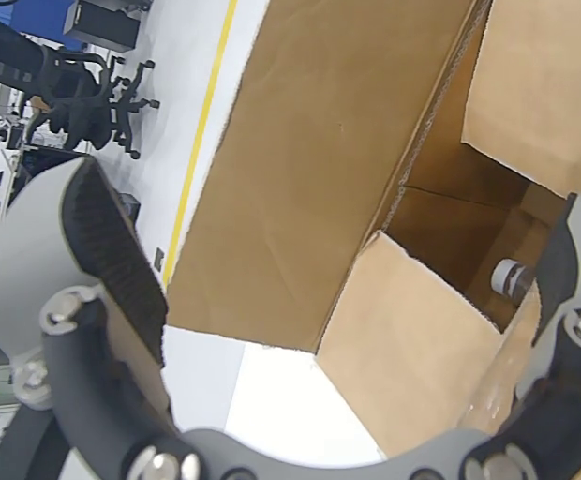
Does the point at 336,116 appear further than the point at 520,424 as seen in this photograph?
Yes

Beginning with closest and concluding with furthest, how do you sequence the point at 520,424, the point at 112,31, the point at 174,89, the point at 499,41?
the point at 520,424, the point at 499,41, the point at 174,89, the point at 112,31

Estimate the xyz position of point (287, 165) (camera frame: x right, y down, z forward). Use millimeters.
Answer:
(-2, -51, 304)

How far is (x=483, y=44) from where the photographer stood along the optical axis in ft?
0.90

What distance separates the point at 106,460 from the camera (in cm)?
7.1

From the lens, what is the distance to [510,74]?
261 millimetres

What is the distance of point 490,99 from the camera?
0.920ft

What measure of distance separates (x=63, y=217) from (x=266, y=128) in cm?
21.1

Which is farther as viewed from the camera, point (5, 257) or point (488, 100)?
point (488, 100)

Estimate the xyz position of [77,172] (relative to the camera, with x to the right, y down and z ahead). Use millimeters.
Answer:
(-48, -15, 103)

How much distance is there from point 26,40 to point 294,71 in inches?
123.05

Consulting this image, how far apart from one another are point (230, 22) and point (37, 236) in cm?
243.1

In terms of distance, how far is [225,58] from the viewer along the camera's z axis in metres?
2.24

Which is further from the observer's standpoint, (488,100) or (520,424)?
(488,100)

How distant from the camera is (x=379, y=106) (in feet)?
0.96

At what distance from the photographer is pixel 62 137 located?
4.00 m

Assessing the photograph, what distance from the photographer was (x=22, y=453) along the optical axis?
0.08 m

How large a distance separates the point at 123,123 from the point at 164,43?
0.61 metres

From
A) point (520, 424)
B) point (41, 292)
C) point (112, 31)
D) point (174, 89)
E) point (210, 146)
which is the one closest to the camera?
point (520, 424)

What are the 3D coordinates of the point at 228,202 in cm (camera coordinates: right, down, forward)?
(-4.2, -2.6, 31.1)

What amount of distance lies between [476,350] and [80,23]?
3.87 m

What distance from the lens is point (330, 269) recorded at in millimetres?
345

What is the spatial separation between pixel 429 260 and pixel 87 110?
9.927 ft
